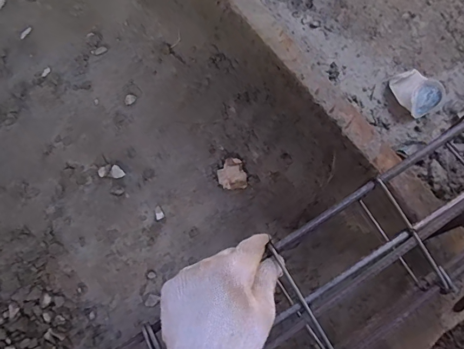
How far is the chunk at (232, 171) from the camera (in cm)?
79.6
